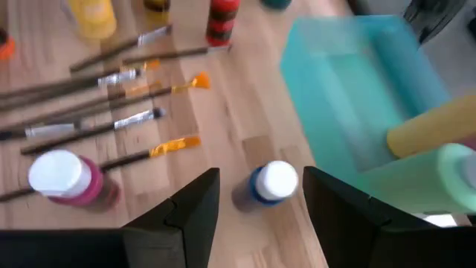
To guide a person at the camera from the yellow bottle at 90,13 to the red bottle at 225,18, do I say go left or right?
right
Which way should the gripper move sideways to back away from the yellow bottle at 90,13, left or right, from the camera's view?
right
